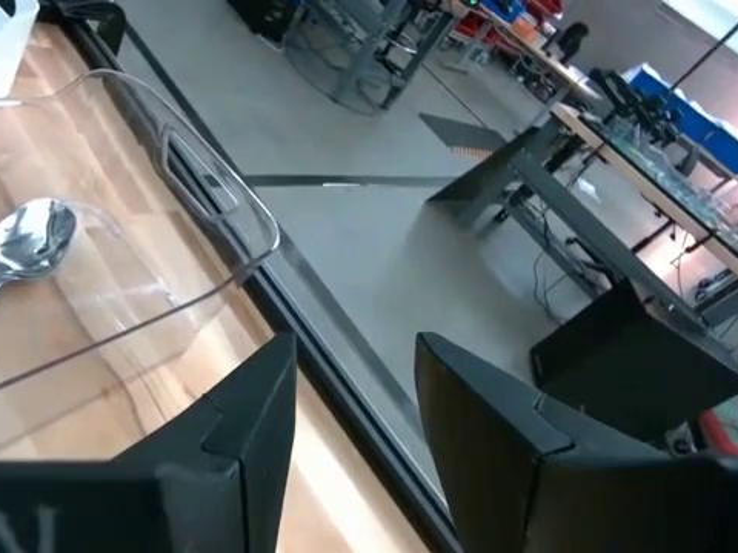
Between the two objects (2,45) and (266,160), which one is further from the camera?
(266,160)

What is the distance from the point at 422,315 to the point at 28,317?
1936 millimetres

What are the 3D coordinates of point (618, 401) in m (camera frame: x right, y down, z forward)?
(1.076, 0.544, 2.278)

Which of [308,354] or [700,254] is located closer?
[308,354]

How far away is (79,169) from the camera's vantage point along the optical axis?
1.249ft

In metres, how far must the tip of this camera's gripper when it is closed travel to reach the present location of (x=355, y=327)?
1.744

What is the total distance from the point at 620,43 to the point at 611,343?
402.4cm

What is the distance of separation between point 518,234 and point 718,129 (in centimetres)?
203.7

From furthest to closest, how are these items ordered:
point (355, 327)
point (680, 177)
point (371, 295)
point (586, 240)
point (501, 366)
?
point (680, 177), point (586, 240), point (501, 366), point (371, 295), point (355, 327)

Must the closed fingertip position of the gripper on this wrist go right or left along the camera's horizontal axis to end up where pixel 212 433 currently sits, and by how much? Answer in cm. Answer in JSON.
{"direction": "left", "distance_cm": 1.9}

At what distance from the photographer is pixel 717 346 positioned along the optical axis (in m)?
2.200

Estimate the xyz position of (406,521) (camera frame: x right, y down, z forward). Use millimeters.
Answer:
(25, 167, 346)

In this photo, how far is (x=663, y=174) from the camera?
261.9cm

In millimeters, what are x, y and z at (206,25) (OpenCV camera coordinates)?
(-977, -1513, 2900)

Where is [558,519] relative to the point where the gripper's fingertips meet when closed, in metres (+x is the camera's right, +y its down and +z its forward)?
(0.022, 0.011, -0.049)

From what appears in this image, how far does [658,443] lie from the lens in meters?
2.453

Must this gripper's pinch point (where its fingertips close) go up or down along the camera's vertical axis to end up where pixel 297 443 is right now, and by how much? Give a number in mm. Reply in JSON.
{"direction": "down", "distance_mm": 95}

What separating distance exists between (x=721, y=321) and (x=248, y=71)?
267.6 centimetres

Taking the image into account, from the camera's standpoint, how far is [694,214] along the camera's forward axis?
2.373 metres

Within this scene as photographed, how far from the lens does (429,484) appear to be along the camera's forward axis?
1.180 feet

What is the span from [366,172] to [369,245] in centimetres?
65.7

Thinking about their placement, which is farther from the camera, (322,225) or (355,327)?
(322,225)

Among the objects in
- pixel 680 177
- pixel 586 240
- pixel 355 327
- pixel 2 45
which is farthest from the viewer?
pixel 680 177

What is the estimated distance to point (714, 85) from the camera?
4.339 m

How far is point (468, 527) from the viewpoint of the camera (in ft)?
0.281

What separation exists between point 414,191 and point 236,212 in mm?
2611

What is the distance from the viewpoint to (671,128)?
281.4 cm
